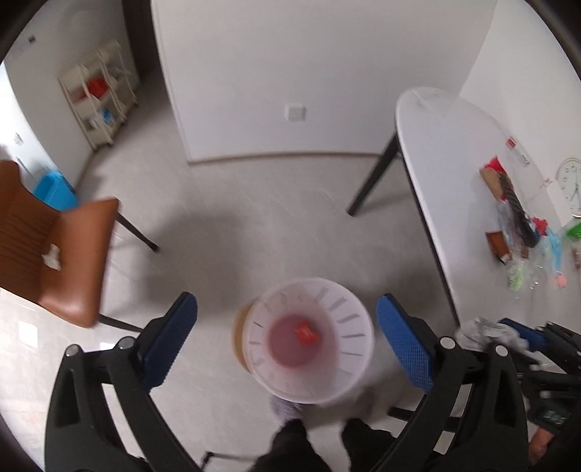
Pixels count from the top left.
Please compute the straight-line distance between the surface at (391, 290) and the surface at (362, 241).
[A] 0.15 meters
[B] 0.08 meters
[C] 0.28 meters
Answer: [C]
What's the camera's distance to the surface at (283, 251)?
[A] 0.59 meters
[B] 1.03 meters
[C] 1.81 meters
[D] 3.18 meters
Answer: [B]
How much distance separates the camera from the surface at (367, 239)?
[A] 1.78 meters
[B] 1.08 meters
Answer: [B]
